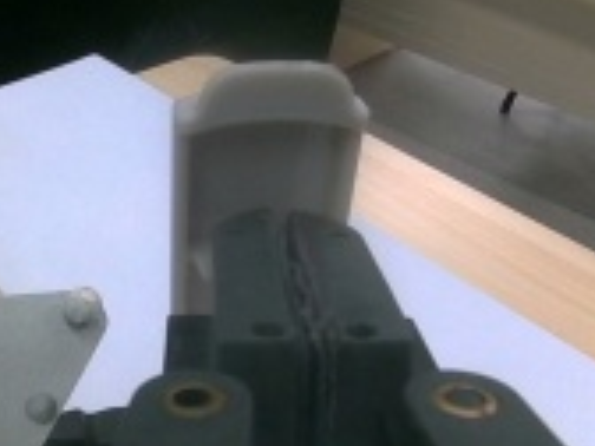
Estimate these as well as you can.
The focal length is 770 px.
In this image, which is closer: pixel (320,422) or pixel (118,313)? pixel (320,422)
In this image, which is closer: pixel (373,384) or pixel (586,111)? pixel (373,384)
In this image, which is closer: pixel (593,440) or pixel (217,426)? pixel (217,426)
